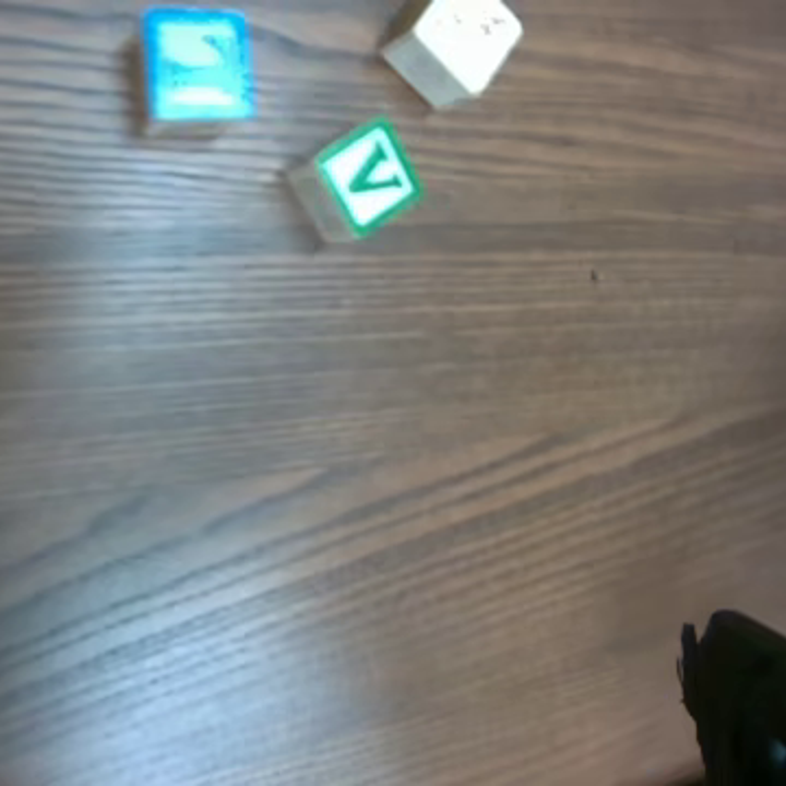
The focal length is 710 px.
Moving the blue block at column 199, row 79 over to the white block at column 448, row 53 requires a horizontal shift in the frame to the right.
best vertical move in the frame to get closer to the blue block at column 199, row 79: up
